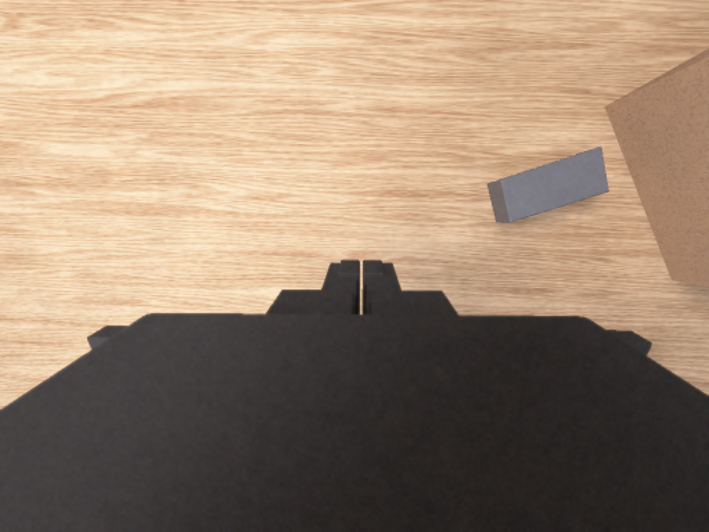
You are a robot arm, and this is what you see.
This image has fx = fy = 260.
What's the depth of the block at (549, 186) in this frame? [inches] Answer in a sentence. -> That's 8.4 in.
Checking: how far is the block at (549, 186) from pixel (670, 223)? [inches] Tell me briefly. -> approx 4.6 in
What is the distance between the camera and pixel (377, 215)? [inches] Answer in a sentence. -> The camera is 9.9 in from pixel (377, 215).
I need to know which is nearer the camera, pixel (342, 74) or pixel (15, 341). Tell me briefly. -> Pixel (342, 74), it seems.
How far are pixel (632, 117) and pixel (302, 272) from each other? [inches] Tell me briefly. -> Looks like 12.4 in.
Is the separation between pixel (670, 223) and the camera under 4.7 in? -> no
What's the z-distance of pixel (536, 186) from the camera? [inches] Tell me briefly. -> Around 8.5 in.
